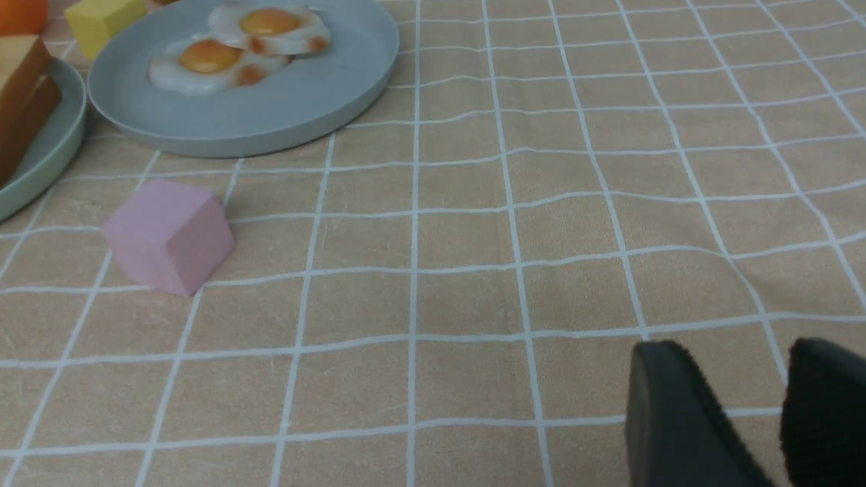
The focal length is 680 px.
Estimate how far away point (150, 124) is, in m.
0.393
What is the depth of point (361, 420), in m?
0.258
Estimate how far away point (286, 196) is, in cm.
35.1
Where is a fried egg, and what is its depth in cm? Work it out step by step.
Pixel: (271, 30)
Edge pixels: (208, 26), (329, 32)
Apparent size = √((329 − 208)² + (32 − 26)²) = 121 px
Actual size ≈ 8.0 cm
Depth = focal length × actual size ÷ apparent size = 680 × 8.0 ÷ 121 = 45.0 cm
